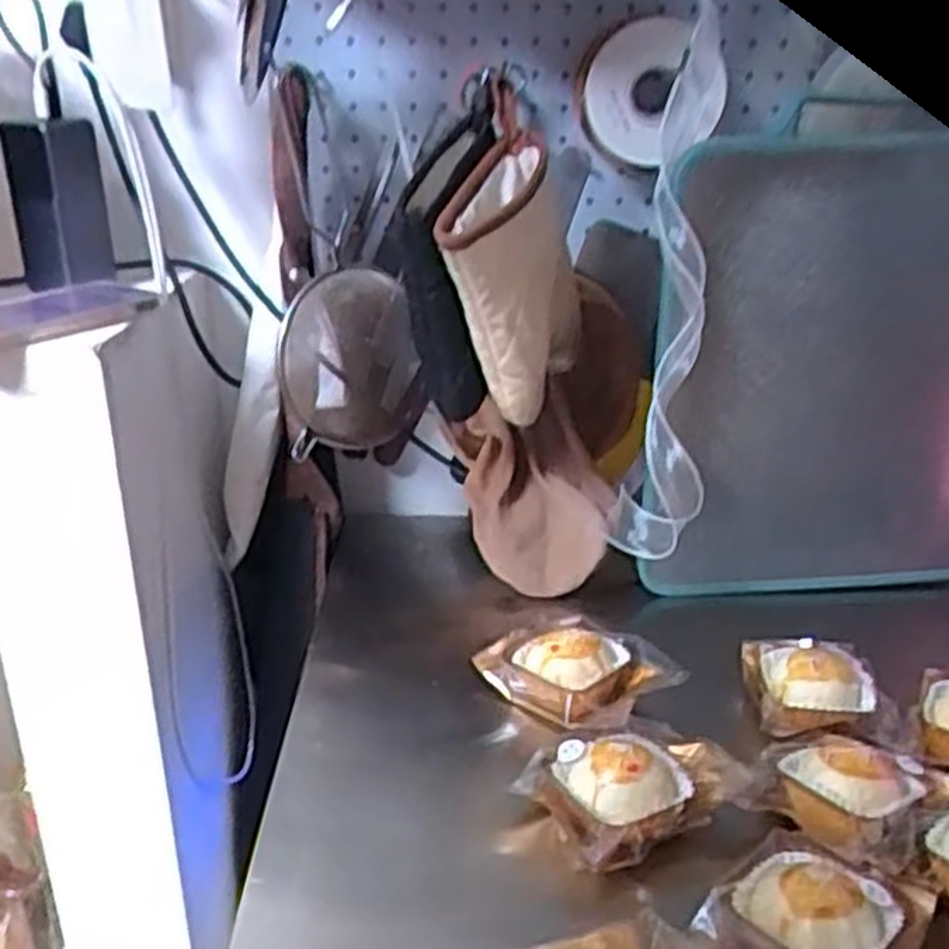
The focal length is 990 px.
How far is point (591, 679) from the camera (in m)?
0.647
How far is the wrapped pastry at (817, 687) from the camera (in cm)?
64.1
